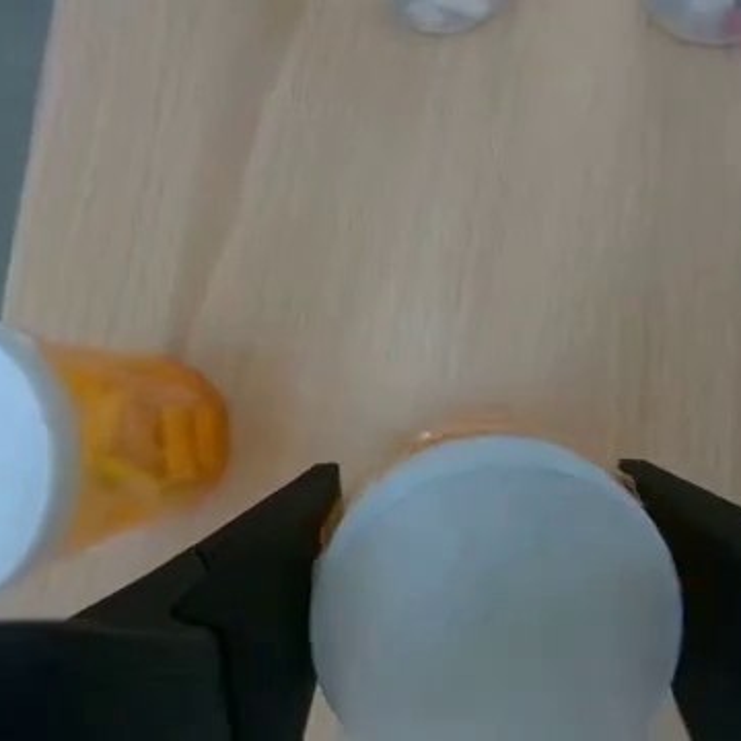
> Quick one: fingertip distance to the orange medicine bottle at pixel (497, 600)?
3.9 centimetres.
